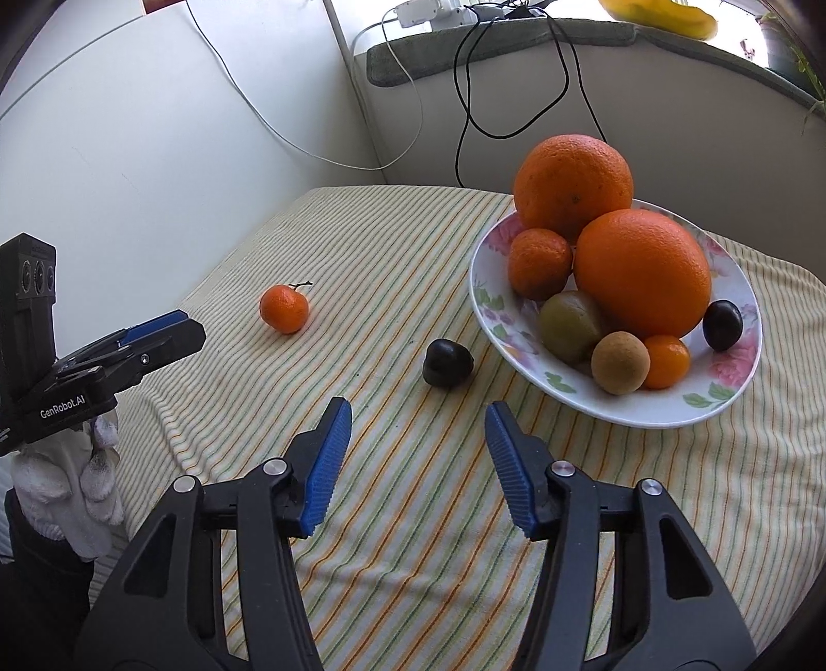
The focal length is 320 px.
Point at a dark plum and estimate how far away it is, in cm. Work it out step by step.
Position in the image: (448, 363)
Edge pixels: (424, 358), (472, 371)
Size in pixels = √((472 − 424)² + (371 − 358)²) = 50 px
Physical size ≈ 2.5 cm
Depth = focal length × physical size / size in pixels = 320 × 2.5 / 50 = 16.0 cm
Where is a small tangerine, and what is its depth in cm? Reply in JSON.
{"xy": [540, 264], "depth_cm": 14.4}
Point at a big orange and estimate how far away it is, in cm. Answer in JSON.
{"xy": [573, 186], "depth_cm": 13.6}
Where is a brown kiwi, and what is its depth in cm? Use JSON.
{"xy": [620, 363], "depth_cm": 10.1}
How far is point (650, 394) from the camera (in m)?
0.106
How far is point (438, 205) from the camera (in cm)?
29.2
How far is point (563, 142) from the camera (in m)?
0.135
